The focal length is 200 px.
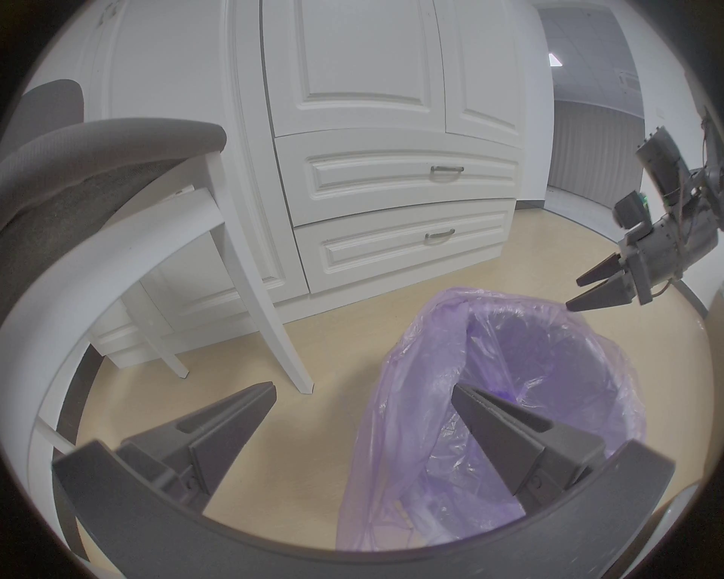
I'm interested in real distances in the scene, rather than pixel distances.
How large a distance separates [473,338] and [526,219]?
1.673 meters

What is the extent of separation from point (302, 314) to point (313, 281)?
0.116 meters

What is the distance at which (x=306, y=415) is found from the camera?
1.075 feet

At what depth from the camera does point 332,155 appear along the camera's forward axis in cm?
33.9

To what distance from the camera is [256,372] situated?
0.409m

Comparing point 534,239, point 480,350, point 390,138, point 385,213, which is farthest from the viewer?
point 534,239

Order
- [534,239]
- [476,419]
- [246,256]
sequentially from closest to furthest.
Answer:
[476,419] → [246,256] → [534,239]

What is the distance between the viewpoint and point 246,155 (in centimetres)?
28.4

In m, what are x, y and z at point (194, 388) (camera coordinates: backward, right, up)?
(-0.364, -0.424, -0.247)

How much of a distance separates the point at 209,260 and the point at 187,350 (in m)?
0.333

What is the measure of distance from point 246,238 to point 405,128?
1.382ft

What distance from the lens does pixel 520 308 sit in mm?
169

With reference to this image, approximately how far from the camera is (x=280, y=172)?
1.075ft

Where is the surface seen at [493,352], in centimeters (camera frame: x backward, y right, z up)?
(-17.3, 13.5, -6.4)

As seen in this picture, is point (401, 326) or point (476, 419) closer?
point (476, 419)

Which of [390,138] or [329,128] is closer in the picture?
[329,128]

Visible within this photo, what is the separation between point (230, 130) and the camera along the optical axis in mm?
247

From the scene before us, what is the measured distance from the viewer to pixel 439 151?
1.313 ft

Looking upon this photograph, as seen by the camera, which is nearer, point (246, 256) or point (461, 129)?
point (246, 256)

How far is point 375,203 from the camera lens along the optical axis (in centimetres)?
42.8

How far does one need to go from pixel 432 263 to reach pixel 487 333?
0.475 m

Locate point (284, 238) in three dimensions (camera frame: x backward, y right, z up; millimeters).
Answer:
(-402, -168, 112)

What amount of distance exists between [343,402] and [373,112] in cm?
58.8
